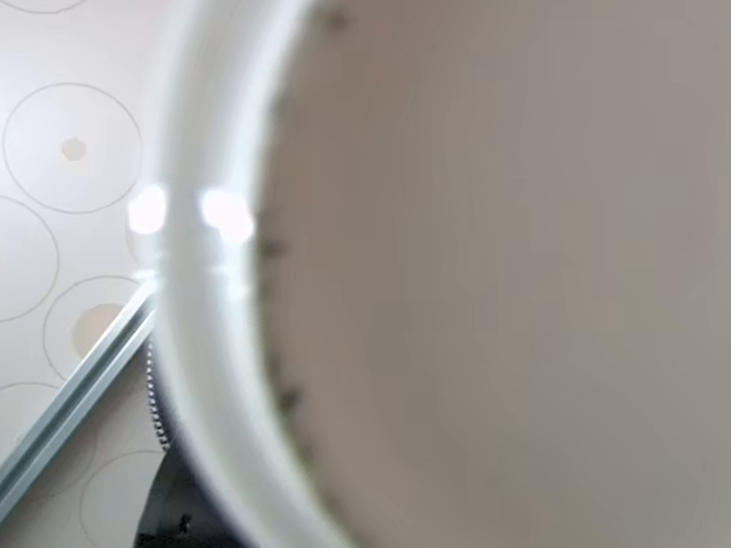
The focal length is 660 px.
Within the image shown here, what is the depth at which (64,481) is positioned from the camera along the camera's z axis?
2.354 ft

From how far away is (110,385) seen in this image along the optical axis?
687 millimetres

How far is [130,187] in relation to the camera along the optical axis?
25.63 inches

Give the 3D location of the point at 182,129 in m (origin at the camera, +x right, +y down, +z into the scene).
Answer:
(-0.014, -0.011, 0.058)

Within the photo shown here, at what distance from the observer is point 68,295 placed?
0.679 m

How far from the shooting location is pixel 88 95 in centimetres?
63.1

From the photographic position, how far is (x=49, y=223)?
2.173 feet

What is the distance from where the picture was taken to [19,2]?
2.016 feet

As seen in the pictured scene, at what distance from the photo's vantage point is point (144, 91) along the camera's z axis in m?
0.628

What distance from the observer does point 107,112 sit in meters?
0.635
